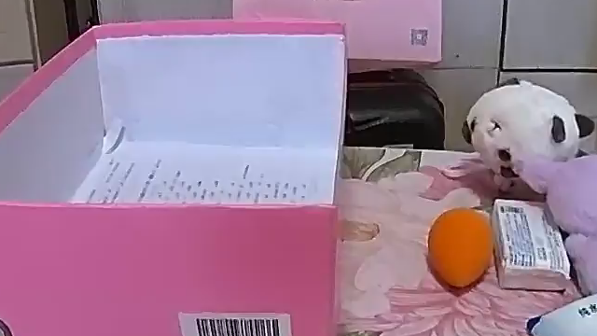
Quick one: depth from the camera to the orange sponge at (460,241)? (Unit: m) 0.401m
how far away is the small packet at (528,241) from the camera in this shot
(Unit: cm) 41.9cm
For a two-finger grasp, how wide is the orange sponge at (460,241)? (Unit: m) 0.038m
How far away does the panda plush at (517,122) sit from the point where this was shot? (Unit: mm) 447mm
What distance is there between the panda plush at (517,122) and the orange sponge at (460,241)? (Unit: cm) 10.3cm
